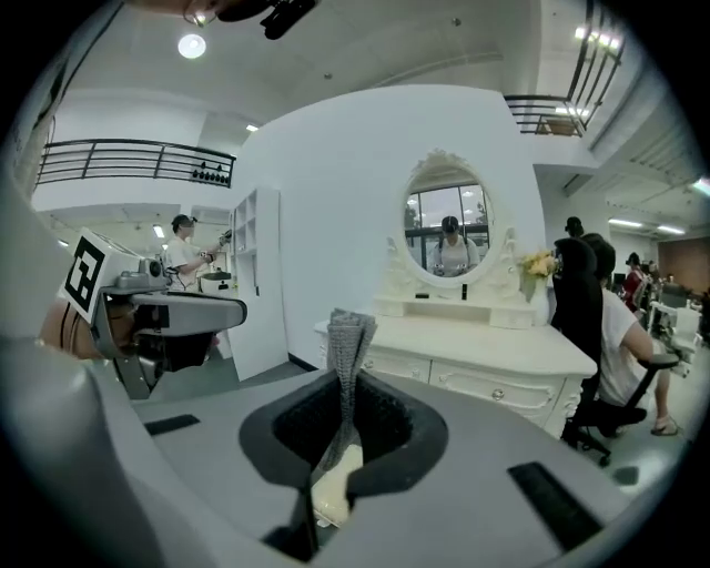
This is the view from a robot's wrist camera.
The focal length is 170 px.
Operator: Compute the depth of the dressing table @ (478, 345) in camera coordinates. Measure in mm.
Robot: About 430 mm.
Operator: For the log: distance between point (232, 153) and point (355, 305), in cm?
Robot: Estimated: 447.7 cm.
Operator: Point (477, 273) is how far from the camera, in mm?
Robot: Roughly 656 mm.
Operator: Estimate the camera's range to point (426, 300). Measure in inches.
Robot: Maybe 29.0 in.
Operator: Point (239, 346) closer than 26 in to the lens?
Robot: nope
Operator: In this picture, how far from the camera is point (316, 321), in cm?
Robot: That's 139.9 cm.
